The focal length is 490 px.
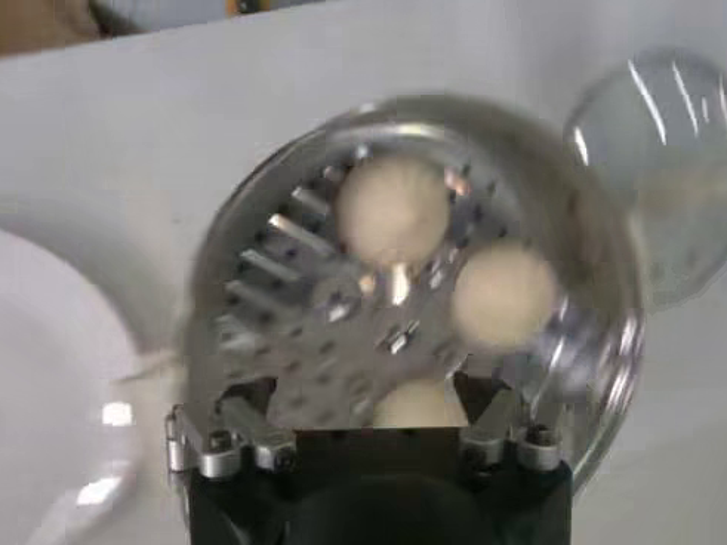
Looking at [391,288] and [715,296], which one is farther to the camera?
[715,296]

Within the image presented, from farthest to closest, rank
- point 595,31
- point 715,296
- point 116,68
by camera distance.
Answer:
point 715,296 > point 595,31 > point 116,68

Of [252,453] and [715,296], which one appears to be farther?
[715,296]

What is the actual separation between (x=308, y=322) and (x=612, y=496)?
0.501 m

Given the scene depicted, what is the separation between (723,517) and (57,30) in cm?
139.1

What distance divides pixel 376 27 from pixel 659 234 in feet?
1.329

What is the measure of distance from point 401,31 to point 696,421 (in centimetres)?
62.7

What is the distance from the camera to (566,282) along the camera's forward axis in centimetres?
36.7

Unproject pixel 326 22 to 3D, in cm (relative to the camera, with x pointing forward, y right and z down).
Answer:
(45.7, -3.5, -23.2)

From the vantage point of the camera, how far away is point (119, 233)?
0.435 metres

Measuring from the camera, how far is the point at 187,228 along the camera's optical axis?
451mm

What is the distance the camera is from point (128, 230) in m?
0.437

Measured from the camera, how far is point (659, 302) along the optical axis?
61.3 cm

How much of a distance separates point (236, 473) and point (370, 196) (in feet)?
0.652

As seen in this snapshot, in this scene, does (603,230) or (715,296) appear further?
(715,296)

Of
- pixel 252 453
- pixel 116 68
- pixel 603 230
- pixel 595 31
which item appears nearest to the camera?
pixel 252 453

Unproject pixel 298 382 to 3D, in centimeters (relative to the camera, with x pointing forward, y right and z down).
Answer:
(34.5, -4.7, 7.8)

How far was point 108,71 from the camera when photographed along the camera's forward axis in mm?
414

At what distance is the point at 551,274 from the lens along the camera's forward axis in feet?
1.179

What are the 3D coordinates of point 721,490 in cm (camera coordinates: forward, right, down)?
(57.1, 42.0, 25.6)

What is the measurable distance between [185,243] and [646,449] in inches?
24.97

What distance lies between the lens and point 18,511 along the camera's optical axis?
436mm

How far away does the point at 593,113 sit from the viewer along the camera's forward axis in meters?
0.543
